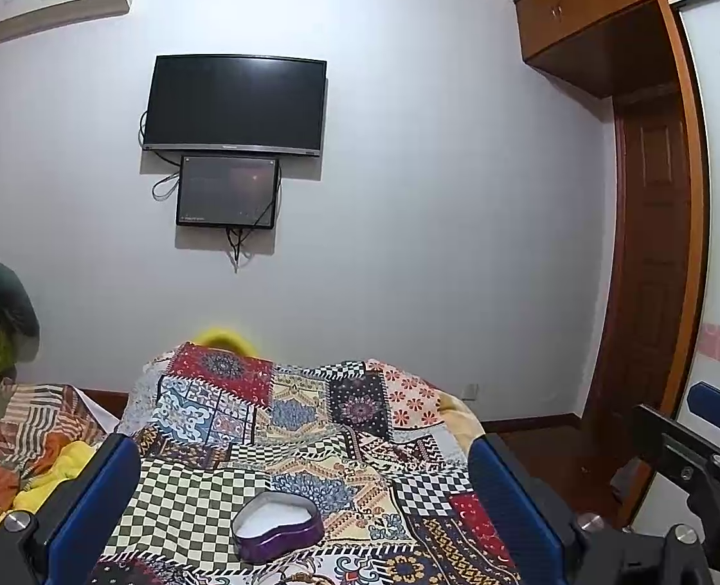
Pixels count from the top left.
### What is the distance between the camera and the spot at pixel (488,75) in m? Roughly is fine. Just the number.
1.7

### distance from camera to the purple heart box at pixel (278,527) in m? Roughly is fine. Just the number.
0.4

### Give me the depth of the spot at pixel (250,476). Give it in m. Roughly is fine. Just the number.
0.5

### Is the distance from the camera to the spot at pixel (164,80) smaller than the distance from the camera to the spot at pixel (492,318)?
Yes

